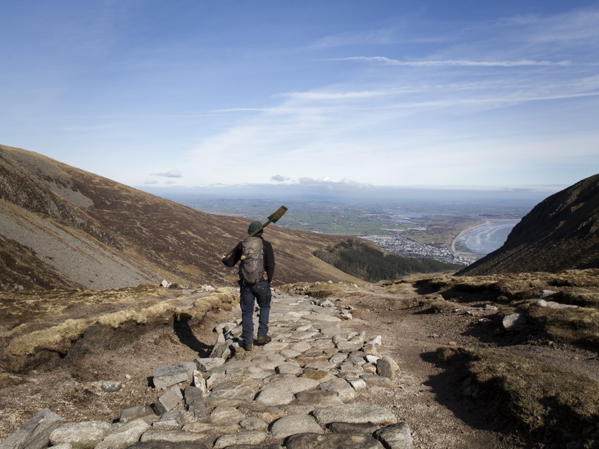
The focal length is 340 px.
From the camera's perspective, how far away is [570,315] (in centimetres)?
1214

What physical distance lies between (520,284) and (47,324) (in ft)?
82.8

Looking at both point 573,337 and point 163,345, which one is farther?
point 163,345

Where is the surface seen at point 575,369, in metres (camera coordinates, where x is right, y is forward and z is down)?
(7.39, 9.12, 3.88)

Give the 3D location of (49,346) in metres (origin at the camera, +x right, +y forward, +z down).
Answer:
(-8.32, 11.63, 4.08)

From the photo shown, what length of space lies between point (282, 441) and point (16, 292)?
30.6 metres

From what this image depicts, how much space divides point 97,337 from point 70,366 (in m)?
1.62

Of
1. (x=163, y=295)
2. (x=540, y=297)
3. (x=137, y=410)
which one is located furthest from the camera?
(x=163, y=295)

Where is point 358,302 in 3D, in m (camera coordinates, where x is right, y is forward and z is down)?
(3.97, 23.08, 5.23)

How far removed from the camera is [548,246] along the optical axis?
74633 millimetres

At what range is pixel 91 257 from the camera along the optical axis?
51.4 metres

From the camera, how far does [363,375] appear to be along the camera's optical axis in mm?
9237

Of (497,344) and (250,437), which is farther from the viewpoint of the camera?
(497,344)

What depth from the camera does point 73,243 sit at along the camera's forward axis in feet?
176

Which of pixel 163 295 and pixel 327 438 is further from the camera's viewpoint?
pixel 163 295

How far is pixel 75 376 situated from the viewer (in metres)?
10.5

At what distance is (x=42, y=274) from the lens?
38203 millimetres

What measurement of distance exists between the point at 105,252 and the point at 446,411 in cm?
6215

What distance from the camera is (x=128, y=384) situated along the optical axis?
9952 mm

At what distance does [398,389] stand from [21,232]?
5378 centimetres

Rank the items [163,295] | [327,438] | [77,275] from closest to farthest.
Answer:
[327,438], [163,295], [77,275]

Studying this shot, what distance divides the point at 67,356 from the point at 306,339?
8321 mm

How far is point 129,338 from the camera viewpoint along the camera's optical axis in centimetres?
1375
